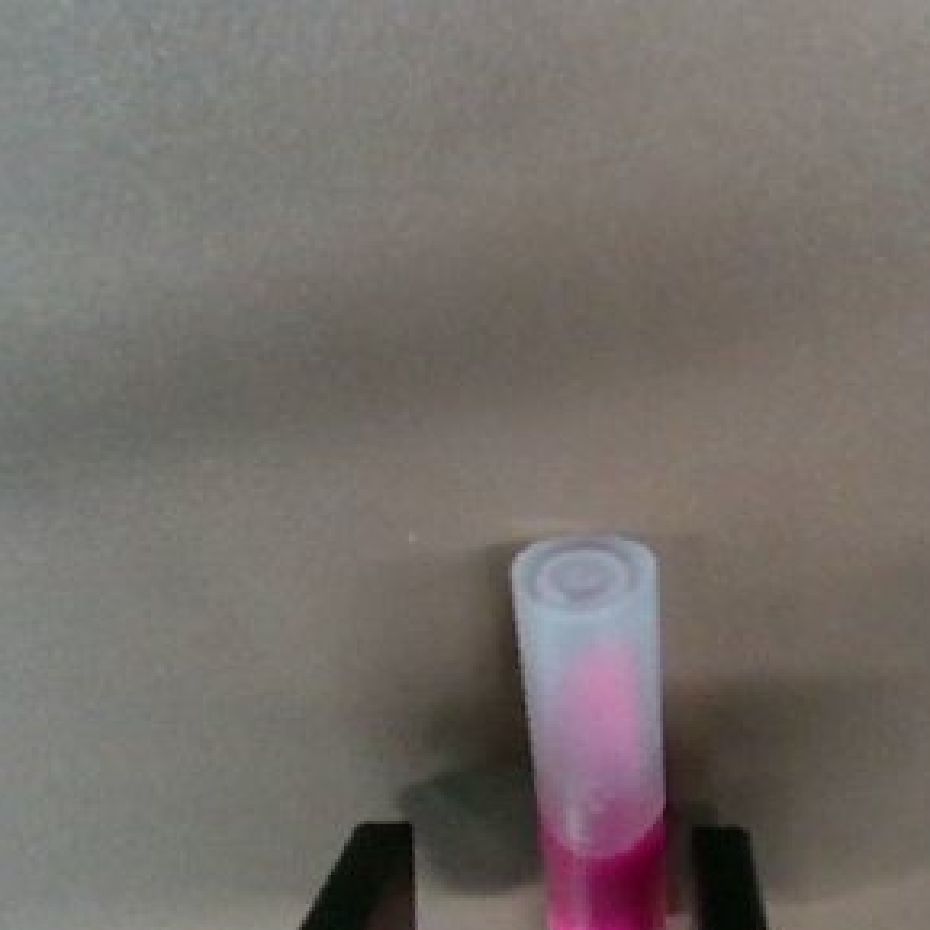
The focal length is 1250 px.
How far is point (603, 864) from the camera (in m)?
0.150
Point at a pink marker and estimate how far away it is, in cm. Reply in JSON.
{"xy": [584, 590], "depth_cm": 13.6}
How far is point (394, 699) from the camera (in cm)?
15.4
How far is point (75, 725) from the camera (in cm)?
15.9
